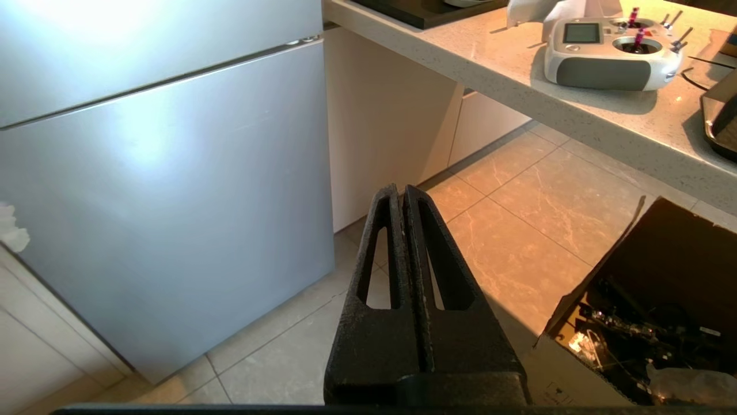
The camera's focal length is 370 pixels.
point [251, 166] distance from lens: 77.6 centimetres
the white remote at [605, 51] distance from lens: 45.2 centimetres
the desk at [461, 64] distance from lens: 55.2 centimetres
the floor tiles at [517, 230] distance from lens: 137.4 centimetres
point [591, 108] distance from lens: 45.1 centimetres
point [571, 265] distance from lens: 126.7 centimetres
